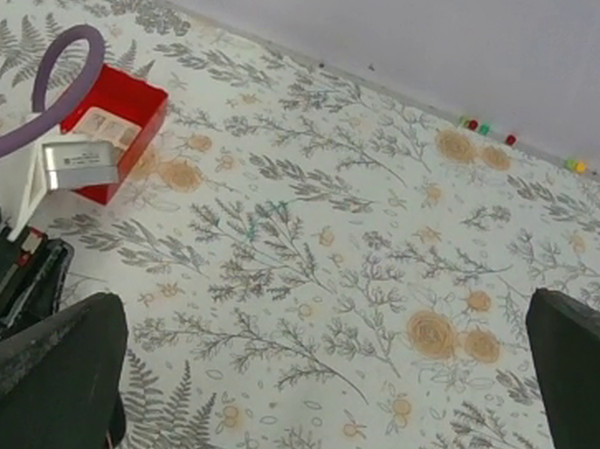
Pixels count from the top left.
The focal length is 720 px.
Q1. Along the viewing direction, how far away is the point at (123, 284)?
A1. Around 48.3 cm.

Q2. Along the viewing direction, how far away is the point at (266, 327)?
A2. Around 49.2 cm.

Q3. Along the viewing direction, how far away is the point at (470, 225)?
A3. Around 60.0 cm.

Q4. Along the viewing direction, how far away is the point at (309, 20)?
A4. Around 66.1 cm.

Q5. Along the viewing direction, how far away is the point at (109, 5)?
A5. Around 63.6 cm.

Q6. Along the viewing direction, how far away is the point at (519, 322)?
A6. Around 55.4 cm.

